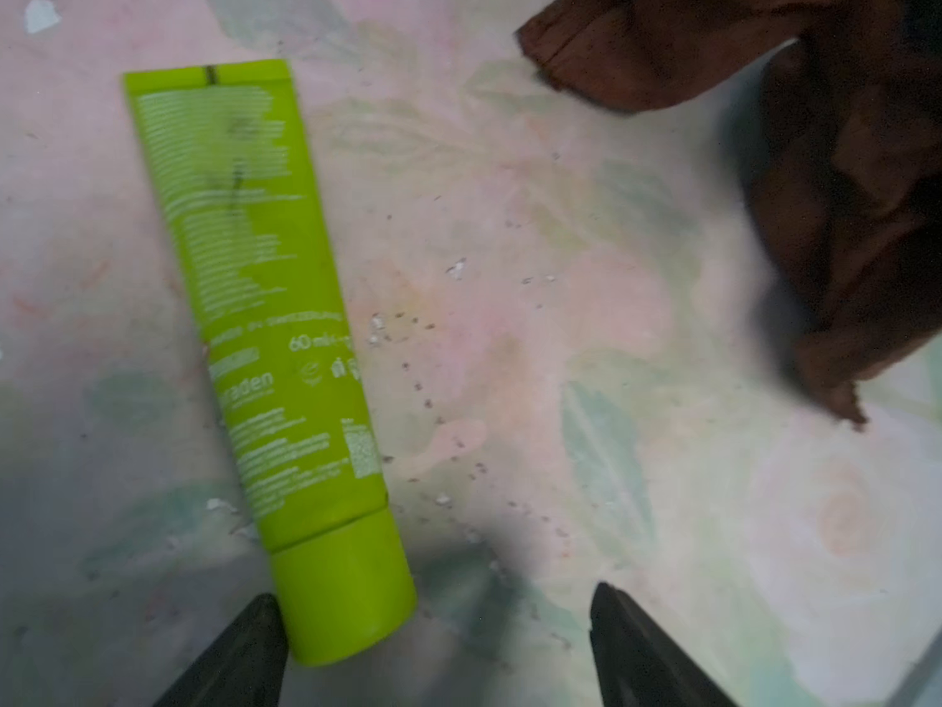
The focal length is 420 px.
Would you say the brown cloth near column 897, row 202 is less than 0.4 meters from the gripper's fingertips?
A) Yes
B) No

A

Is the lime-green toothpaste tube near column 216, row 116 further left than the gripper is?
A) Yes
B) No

A

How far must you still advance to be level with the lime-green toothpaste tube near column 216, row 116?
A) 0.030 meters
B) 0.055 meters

B

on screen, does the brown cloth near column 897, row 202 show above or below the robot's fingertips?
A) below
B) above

B

